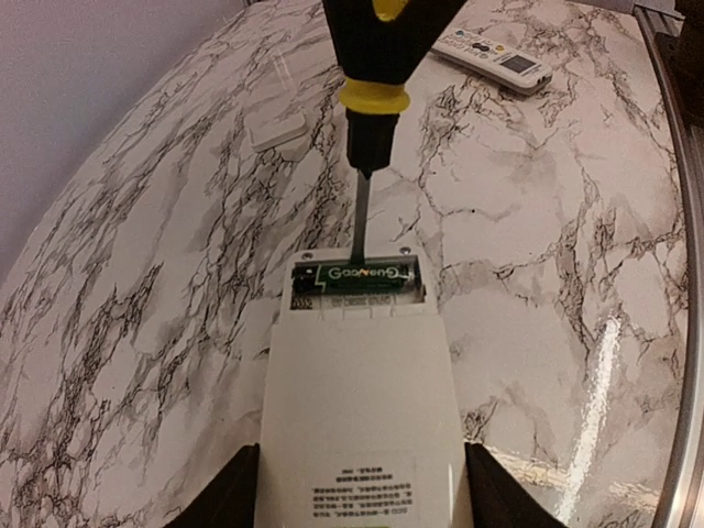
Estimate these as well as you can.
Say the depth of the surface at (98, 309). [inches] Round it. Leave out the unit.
11
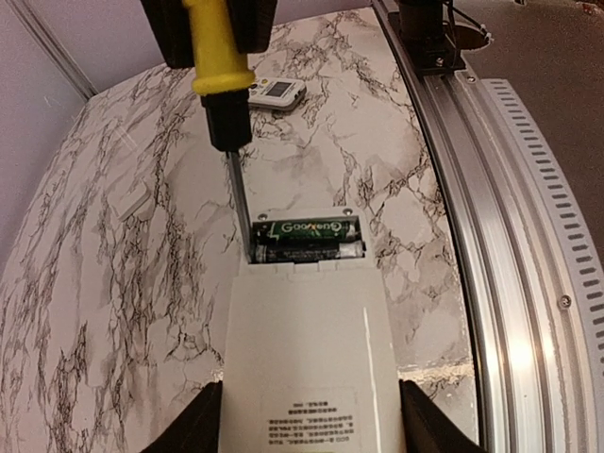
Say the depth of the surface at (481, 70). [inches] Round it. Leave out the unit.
13
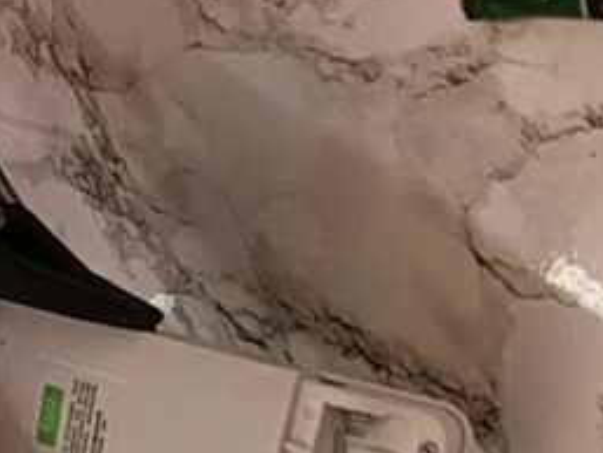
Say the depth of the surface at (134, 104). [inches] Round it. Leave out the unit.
13
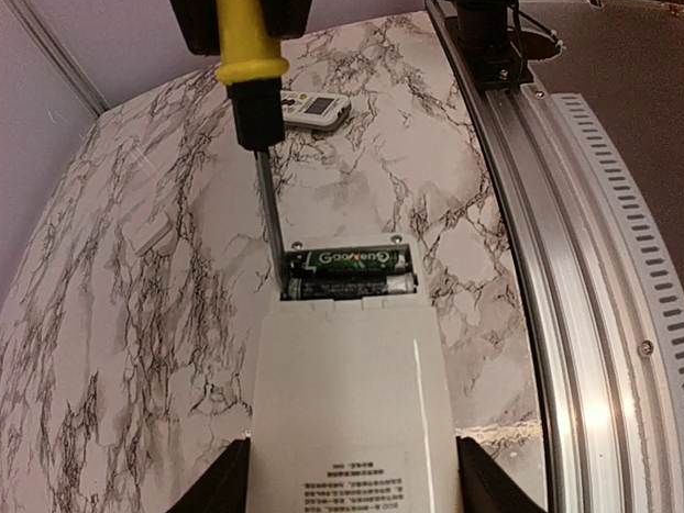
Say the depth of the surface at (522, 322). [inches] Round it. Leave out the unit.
9
